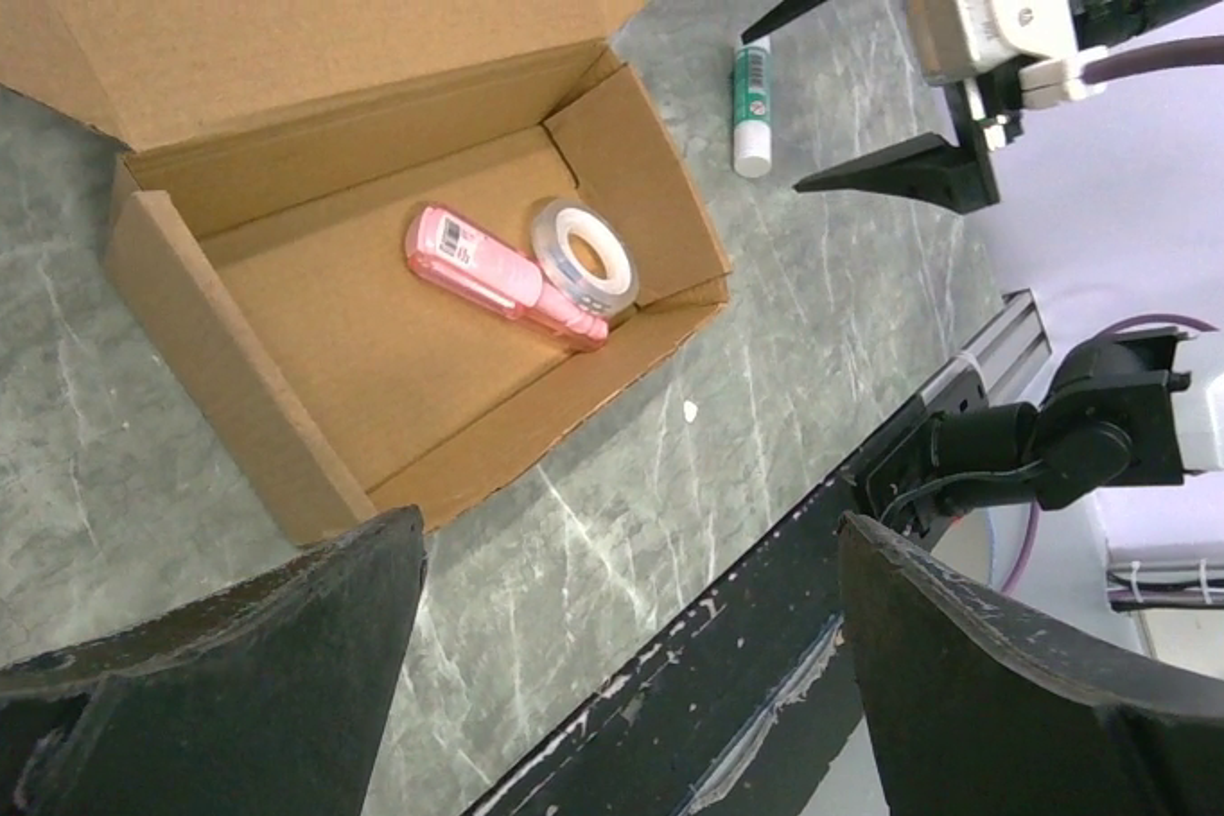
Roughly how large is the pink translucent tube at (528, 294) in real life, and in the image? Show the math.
Physical span ≈ 8.4 cm
Edges: (410, 229), (605, 337)
Span in the image = √((605 - 410)² + (337 - 229)²) = 223 px
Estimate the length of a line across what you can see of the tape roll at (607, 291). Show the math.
Physical span ≈ 4.9 cm
Edges: (540, 214), (630, 304)
Span in the image = √((630 - 540)² + (304 - 214)²) = 127 px
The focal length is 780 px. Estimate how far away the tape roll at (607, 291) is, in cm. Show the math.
Distance = focal length · physical span / span in the image = 780 · 4.9 / 127 = 30.1 cm
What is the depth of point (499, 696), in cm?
26.5
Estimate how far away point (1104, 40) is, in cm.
31.1
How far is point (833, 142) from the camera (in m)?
0.498
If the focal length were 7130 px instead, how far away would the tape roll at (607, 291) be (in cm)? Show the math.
Distance = focal length · physical span / span in the image = 7130 · 4.9 / 127 = 275.1 cm
